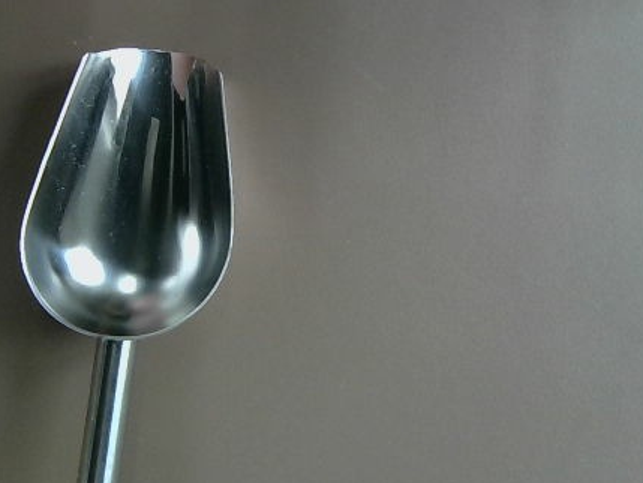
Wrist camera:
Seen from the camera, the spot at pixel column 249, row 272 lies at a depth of 37.0 centimeters.
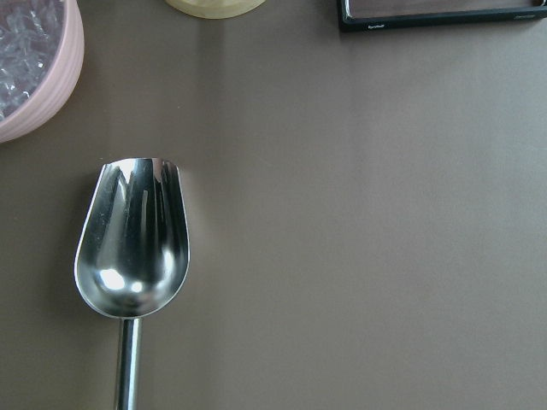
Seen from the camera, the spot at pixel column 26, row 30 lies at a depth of 34.7 centimeters.
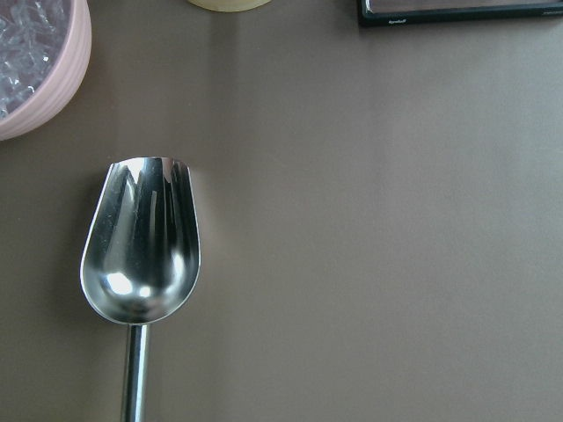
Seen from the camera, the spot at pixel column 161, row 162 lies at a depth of 37.1 centimeters.
